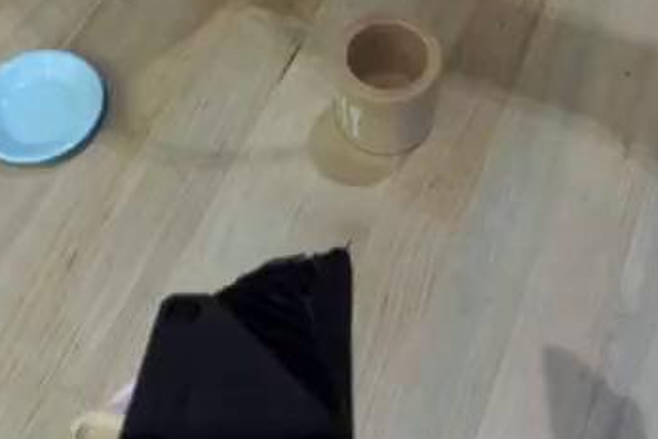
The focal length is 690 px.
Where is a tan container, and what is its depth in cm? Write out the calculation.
Pixel: (390, 59)
Opposite edges: (378, 154), (396, 19)
Span in pixels = √((396 - 378)² + (154 - 19)²) = 136 px
Actual span ≈ 7.6 cm
Depth = focal length · actual span / span in pixels = 690 · 7.6 / 136 = 38.6 cm
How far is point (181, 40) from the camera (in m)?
0.446
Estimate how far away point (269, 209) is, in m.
0.394
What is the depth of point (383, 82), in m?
0.394
